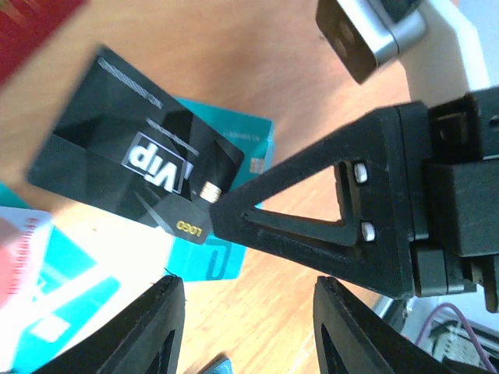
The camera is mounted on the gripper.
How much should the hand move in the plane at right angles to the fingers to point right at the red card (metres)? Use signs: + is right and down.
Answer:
-0.067, -0.076
